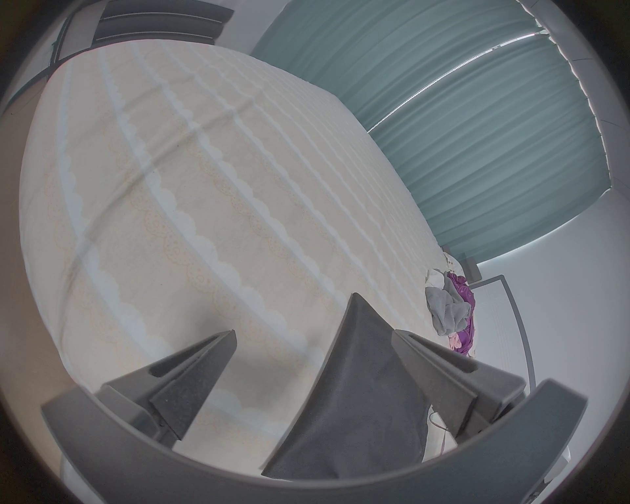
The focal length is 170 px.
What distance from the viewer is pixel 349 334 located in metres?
0.175

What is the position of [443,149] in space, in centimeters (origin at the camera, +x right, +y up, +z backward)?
(103.2, 82.4, -102.4)

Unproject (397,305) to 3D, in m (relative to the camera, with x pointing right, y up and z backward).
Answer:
(0.162, -0.105, -0.302)

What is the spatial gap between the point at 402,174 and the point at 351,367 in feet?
5.159

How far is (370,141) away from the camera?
0.903 m

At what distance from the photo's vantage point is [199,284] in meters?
0.112

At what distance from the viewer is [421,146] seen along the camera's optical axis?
3.602 feet

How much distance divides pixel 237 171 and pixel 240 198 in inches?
1.52

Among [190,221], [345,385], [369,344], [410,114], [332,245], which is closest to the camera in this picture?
[190,221]

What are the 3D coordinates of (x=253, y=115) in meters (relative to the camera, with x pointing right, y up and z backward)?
(-0.102, 0.231, -0.229)

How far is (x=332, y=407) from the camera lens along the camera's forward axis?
0.124 meters

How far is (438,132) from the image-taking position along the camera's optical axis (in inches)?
38.17

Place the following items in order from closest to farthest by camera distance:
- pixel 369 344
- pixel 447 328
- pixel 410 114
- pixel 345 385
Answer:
1. pixel 345 385
2. pixel 369 344
3. pixel 447 328
4. pixel 410 114

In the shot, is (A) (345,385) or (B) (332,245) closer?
(A) (345,385)

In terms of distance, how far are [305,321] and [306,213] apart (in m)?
0.135

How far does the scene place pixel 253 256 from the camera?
0.501 feet

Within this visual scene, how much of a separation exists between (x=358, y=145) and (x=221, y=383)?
2.502ft

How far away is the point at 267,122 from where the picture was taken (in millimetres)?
247

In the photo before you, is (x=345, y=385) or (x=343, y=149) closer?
(x=345, y=385)

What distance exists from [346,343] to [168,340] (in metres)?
0.161

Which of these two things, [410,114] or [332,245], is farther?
[410,114]

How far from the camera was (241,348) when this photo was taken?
4.50 inches

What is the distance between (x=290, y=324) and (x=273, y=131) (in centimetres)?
29.4
